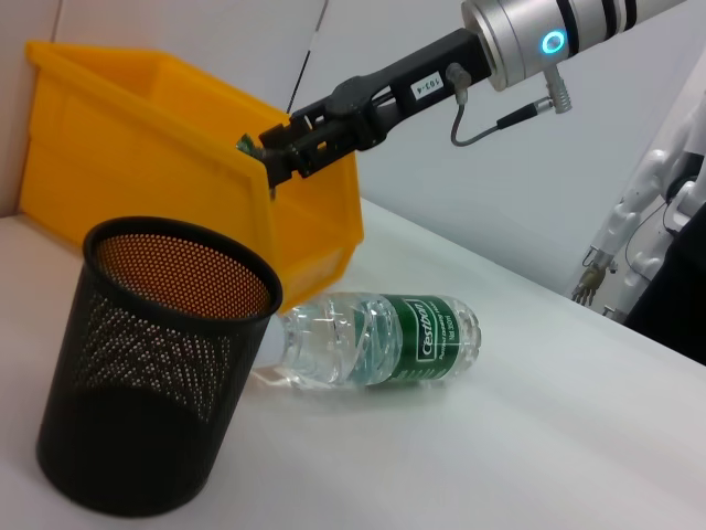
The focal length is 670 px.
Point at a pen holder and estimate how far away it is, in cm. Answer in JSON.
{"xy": [156, 377], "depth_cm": 26.7}
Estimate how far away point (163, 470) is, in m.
0.28
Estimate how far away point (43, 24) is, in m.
0.42
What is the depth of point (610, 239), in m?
2.40
